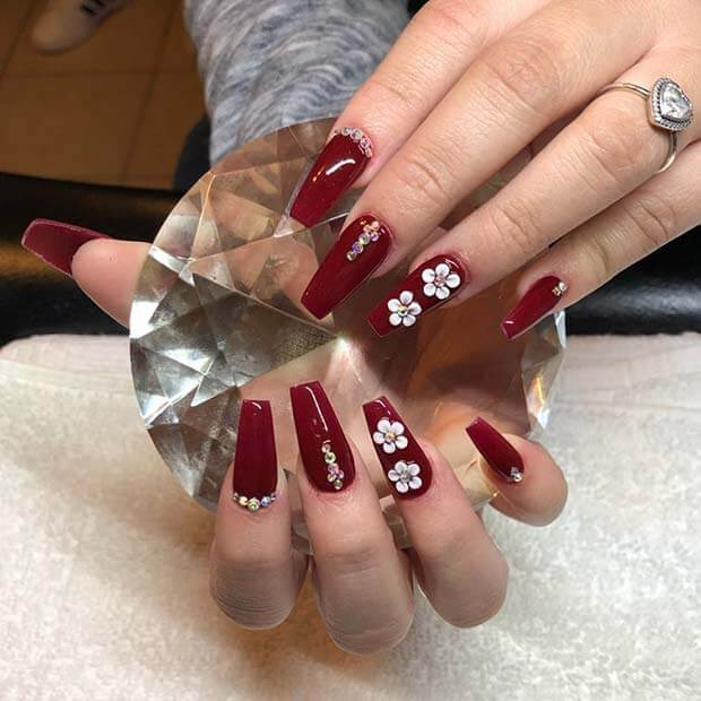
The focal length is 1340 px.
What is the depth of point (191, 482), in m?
0.32
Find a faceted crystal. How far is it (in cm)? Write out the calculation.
Location: (276, 344)
Endpoints: (140, 279), (547, 412)
Apparent size = sqrt((547 - 140)^2 + (412 - 279)^2) = 428 px
Physical size ≈ 10.2 cm
Distance from the camera = focal length * physical size / apparent size = 1340 * 10.2 / 428 = 31.9 cm
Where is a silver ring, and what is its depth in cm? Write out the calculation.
Location: (661, 109)
Endpoints: (633, 83), (681, 130)
Apparent size = sqrt((681 - 633)^2 + (130 - 83)^2) = 67 px
Physical size ≈ 1.5 cm
Distance from the camera = focal length * physical size / apparent size = 1340 * 1.5 / 67 = 30.0 cm
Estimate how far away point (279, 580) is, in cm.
33.5
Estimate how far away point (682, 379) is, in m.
0.41
